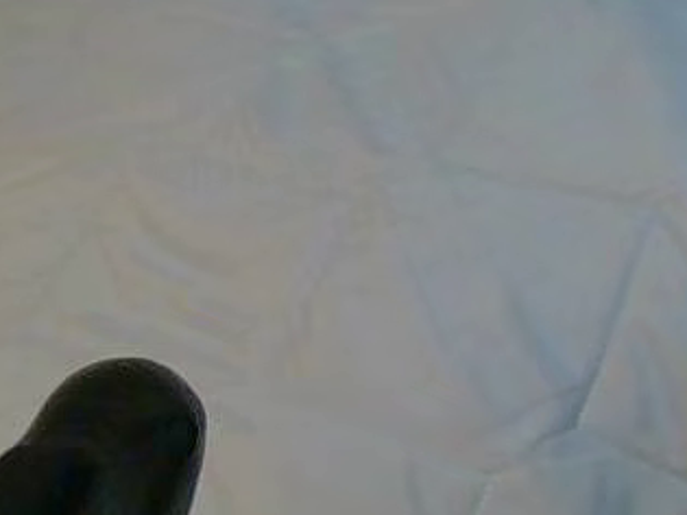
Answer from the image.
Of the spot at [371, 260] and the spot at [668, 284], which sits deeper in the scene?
the spot at [371, 260]
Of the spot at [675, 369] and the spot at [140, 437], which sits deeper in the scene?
the spot at [675, 369]
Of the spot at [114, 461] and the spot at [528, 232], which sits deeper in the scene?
the spot at [528, 232]
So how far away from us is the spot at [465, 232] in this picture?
339 millimetres
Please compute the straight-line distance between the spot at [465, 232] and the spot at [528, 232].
24 millimetres
